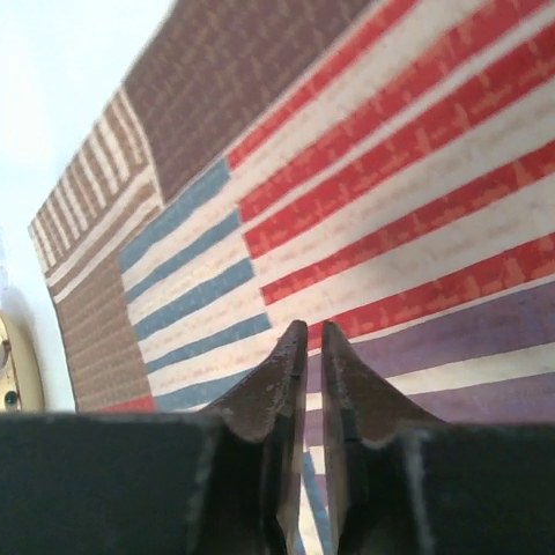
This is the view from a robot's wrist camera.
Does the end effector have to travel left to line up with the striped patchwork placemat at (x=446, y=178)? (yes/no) No.
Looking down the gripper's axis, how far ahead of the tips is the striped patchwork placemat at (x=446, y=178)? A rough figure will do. That'd be 3 cm.
